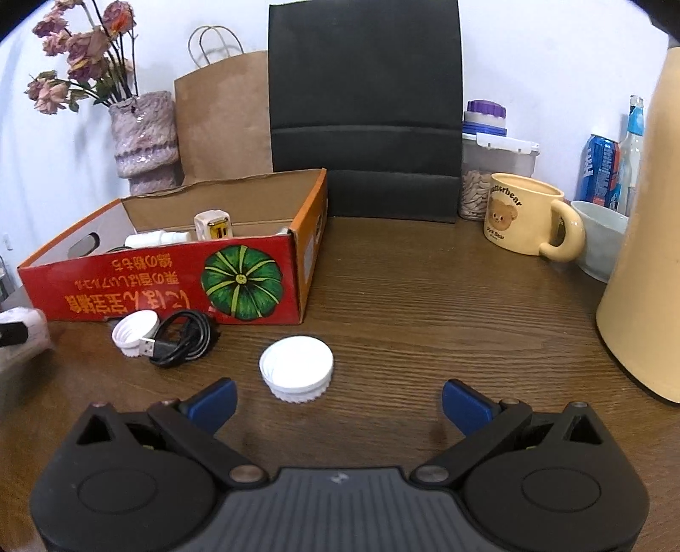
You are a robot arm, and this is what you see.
In this photo, does the spot at pixel [511, 263] lie less than 100mm from the point the shot was taken from? Format: JSON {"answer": false}
What distance separates the spot at pixel [330, 498] from the camera? Report lengths in mm. Format: JSON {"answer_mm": 49}
Straight-line distance, the spot at pixel [582, 280] to the spot at pixel [465, 60]? Report lengths in mm. Format: JSON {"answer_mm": 371}
How far is the spot at pixel [388, 449] from me, looking through this camera? Report lengths in mm. Format: JSON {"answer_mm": 143}
What's the length of the vector from the spot at pixel [388, 449] to the spot at pixel [450, 348]? Report lengths in mm. Format: JSON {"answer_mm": 86}
I'd like the distance from the camera to the spot at pixel [509, 179]. Report lengths in mm. Format: JSON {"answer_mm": 335}
Please determine whether the spot at pixel [450, 348] is closer to the camera than the spot at pixel [582, 280]. Format: JSON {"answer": true}
